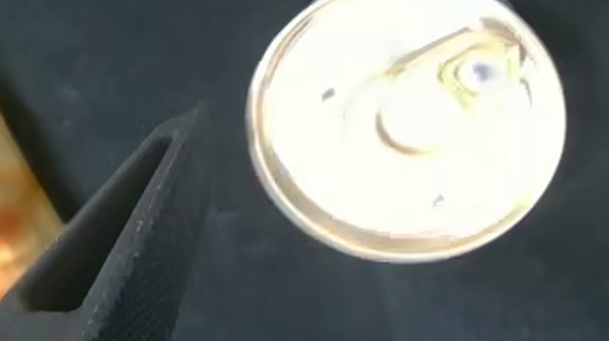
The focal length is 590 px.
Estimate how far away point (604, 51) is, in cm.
14.2
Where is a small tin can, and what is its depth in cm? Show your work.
Pixel: (408, 103)
Edge pixels: (306, 9), (508, 228)
Apparent size = √((508 − 306)² + (228 − 9)²) = 298 px
Physical size ≈ 6.9 cm
Depth = focal length × physical size / apparent size = 590 × 6.9 / 298 = 13.7 cm
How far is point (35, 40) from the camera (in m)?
0.15
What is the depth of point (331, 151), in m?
0.14
